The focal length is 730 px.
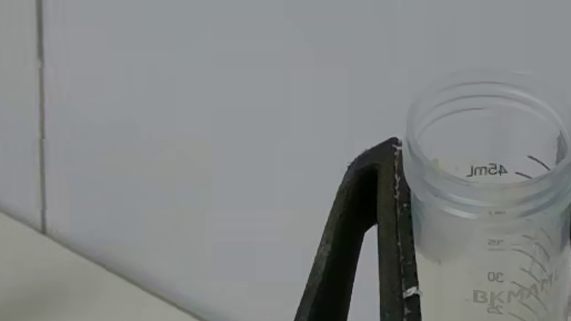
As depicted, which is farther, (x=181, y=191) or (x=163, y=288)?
(x=163, y=288)

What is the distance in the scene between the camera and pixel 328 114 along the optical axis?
442 mm

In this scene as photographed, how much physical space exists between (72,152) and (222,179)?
13.3 cm

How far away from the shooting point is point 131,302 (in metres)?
0.57

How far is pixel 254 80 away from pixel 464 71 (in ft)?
0.45

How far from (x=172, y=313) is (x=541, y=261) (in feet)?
1.45

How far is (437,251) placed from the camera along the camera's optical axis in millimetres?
154

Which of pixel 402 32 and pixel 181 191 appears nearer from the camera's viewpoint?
pixel 402 32

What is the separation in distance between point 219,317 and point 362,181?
1.375ft

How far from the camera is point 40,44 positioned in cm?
54.9

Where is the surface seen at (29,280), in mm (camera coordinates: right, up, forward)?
(-183, -89, 574)

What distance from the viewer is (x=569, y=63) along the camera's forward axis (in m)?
0.35

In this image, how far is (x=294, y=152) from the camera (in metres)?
0.47

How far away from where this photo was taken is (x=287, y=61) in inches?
17.48

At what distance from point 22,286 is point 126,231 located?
8.0 cm

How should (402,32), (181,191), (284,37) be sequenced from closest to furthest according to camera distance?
1. (402,32)
2. (284,37)
3. (181,191)

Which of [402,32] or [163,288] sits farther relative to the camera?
[163,288]

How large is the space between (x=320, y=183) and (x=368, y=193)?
303mm

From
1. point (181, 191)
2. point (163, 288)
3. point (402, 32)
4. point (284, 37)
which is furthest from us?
point (163, 288)

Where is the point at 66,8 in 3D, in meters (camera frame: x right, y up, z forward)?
(-0.141, 0.100, 0.522)

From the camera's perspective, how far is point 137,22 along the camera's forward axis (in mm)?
494

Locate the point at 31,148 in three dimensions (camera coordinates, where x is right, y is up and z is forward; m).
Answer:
(-0.187, 0.008, 0.596)

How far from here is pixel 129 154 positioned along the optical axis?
545 millimetres
